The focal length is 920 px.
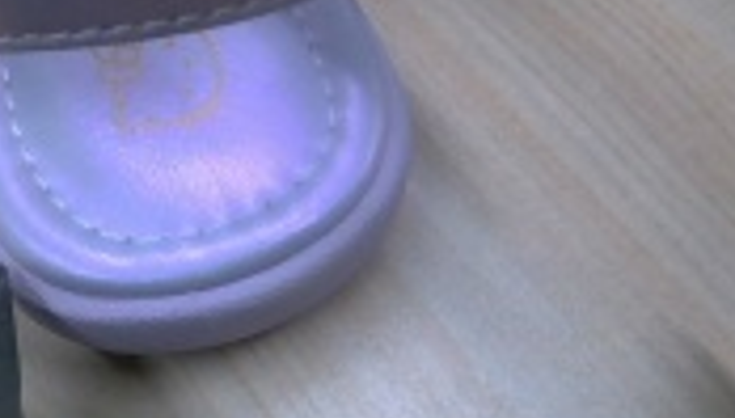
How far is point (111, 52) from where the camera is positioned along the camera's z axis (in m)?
0.112

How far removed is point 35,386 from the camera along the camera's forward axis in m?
0.104

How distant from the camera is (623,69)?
0.133 metres

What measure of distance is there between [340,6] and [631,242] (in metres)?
0.047

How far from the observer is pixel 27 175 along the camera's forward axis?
0.104 m

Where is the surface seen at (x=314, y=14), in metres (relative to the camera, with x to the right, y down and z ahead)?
(-0.007, -0.024, 0.117)

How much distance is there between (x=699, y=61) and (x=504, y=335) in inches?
2.07

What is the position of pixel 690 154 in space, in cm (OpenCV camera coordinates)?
(4.3, -0.7, 12.6)

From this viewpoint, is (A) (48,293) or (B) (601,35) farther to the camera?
(B) (601,35)

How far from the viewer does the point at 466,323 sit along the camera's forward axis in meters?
0.111

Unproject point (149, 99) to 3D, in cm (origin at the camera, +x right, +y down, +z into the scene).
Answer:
(-2.6, -1.3, 11.0)

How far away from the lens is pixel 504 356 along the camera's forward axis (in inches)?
4.29

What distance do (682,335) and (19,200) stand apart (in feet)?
0.260

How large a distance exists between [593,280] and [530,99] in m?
0.028

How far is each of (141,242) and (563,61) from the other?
0.066 m

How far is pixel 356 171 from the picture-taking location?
106mm

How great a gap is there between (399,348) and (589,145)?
0.129 ft

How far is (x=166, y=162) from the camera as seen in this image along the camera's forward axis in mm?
106

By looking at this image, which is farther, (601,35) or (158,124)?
(601,35)

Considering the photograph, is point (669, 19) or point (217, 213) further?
point (669, 19)

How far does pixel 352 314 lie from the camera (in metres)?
0.111
